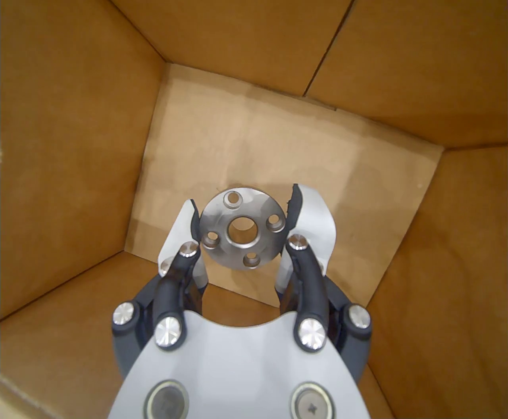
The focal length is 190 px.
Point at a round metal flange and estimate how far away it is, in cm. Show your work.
Pixel: (253, 204)
Opposite edges: (242, 187), (242, 269)
Span in pixels = 269 - 187 = 82 px
Real span ~ 5.1 cm
Distance = focal length * real span / span in pixels = 190 * 5.1 / 82 = 11.8 cm
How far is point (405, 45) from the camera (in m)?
0.079
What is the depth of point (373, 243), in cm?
18.8
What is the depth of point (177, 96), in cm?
19.7
